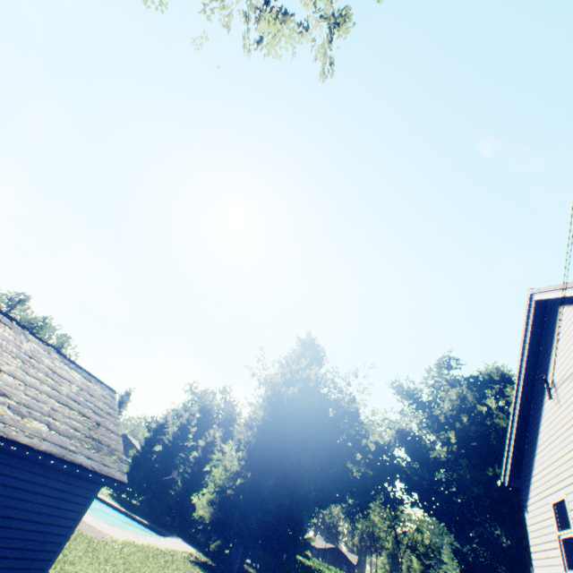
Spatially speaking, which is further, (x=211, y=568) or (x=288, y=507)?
(x=288, y=507)

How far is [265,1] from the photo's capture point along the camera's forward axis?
31.2 feet

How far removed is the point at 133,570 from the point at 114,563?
1.07 meters

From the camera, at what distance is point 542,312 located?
9297 mm

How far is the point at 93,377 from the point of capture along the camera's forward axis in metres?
10.4

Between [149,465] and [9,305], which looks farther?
[9,305]

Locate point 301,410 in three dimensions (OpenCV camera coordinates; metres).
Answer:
(1.60, 13.40, 30.95)

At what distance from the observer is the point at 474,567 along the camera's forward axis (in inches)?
1661

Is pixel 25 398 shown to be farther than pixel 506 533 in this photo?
No

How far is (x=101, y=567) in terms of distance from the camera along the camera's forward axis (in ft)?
43.0

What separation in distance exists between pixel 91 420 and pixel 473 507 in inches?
1726

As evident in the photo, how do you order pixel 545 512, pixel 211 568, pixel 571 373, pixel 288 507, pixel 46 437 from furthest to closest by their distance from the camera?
pixel 288 507
pixel 211 568
pixel 545 512
pixel 571 373
pixel 46 437

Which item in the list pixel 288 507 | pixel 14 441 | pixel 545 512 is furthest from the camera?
pixel 288 507

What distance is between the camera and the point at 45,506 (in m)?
7.00

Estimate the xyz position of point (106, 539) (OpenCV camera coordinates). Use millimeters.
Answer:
(-11219, 15808, 17906)

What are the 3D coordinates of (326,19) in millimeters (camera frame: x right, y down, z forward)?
(1362, -9139, 9797)

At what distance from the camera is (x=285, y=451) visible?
28.9 meters

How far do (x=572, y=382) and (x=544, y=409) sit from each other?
187 cm

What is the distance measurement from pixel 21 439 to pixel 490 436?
151ft

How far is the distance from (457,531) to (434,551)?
34.7 meters

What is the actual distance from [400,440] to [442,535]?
62.3 feet

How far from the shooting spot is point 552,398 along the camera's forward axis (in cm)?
837

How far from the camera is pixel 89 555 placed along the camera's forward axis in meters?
13.8
